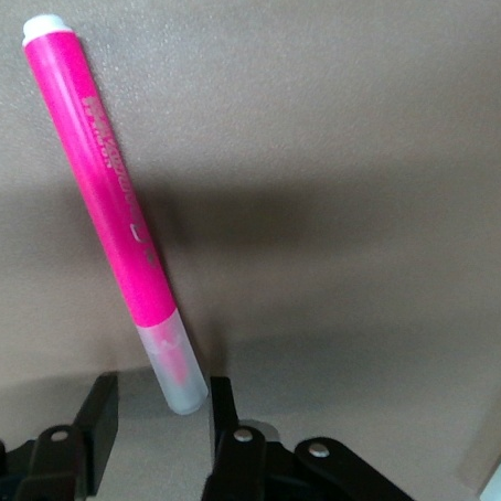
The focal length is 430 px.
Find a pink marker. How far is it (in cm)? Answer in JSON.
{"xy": [51, 45], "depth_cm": 11.7}
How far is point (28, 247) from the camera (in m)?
0.14
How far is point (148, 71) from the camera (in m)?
0.13
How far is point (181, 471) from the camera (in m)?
0.17
